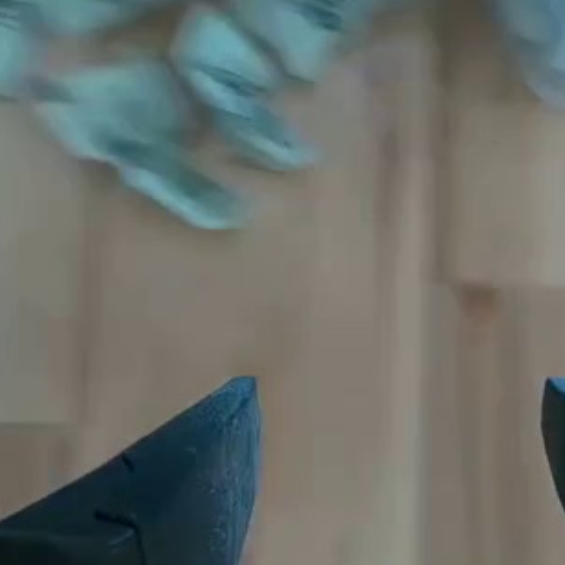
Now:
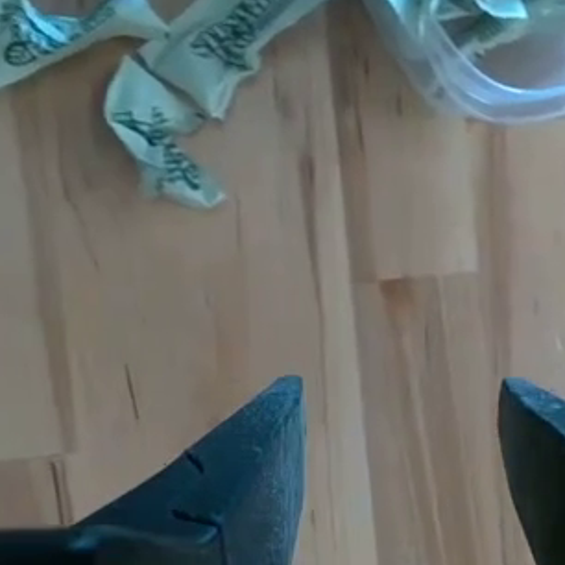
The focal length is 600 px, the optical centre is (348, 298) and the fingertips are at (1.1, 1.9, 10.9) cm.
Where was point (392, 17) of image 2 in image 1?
out of view
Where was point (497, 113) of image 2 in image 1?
out of view
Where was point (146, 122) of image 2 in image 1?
[227, 71]
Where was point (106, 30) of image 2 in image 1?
out of view
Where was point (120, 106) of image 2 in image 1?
[203, 53]
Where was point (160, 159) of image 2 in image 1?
[235, 107]
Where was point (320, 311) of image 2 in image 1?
[386, 308]
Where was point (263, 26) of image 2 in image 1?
out of view
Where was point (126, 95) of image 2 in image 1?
[211, 43]
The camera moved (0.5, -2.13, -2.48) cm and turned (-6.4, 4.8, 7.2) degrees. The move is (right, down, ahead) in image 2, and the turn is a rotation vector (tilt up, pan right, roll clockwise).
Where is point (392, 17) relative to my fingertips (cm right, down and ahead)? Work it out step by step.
Match in image 1: out of view, so can't triangulate
Estimated depth ≈ 17.4 cm
Right of the camera = (x − centre x) × depth / focal length = (392 − 348) × 17.4 / 600 = 1.3 cm
Down from the camera = (y − centre y) × depth / focal length = (17 − 298) × 17.4 / 600 = -8.1 cm
Offset = (right, down, depth) − fingertips = (1.3, -8.1, 17.4) − (1.1, 1.9, 10.9) = (0.2, -10.0, 6.5) cm
Is that point where the fingertips would close? no
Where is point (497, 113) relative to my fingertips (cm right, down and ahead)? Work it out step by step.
Match in image 1: out of view, so can't triangulate
Estimated depth ≈ 19.0 cm
Right of the camera = (x − centre x) × depth / focal length = (497 − 348) × 19.0 / 600 = 4.7 cm
Down from the camera = (y − centre y) × depth / focal length = (113 − 298) × 19.0 / 600 = -5.9 cm
Offset = (right, down, depth) − fingertips = (4.7, -5.9, 19.0) − (1.1, 1.9, 10.9) = (3.6, -7.8, 8.1) cm
Is that point where the fingertips would close? no
